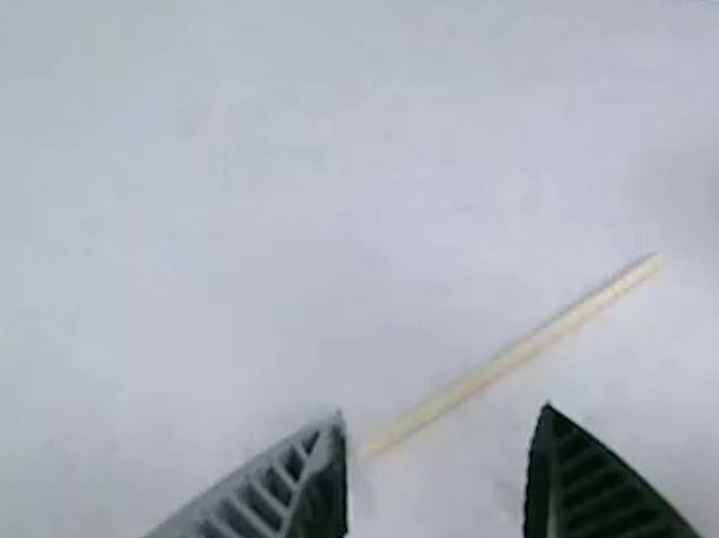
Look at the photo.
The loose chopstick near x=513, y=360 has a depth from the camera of 0.26 m.
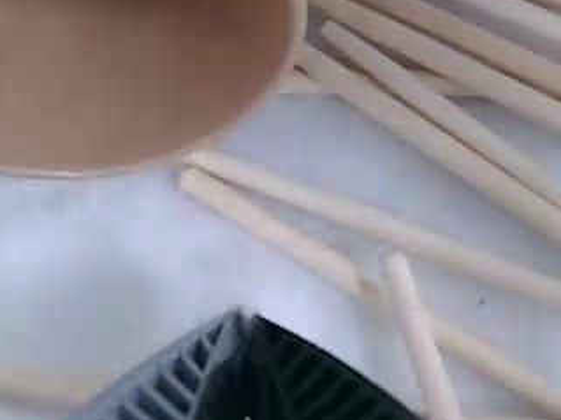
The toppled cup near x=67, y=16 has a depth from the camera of 0.15 m.
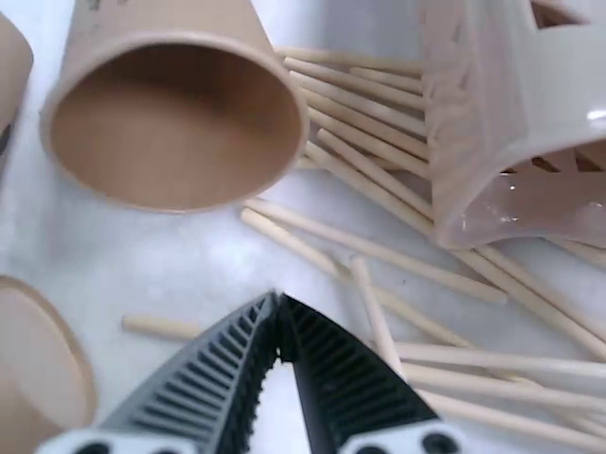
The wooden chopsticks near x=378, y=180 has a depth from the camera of 0.15 m.
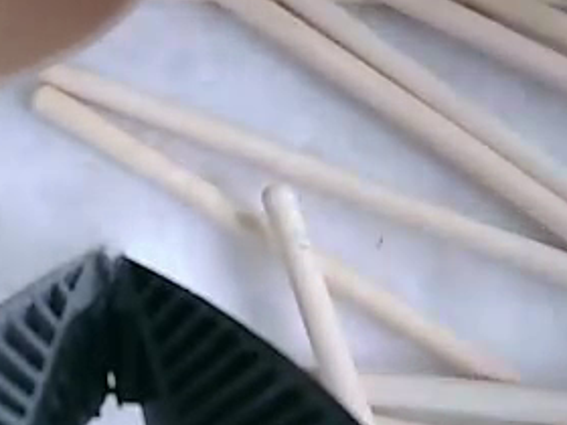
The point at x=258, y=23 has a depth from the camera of 0.15 m.
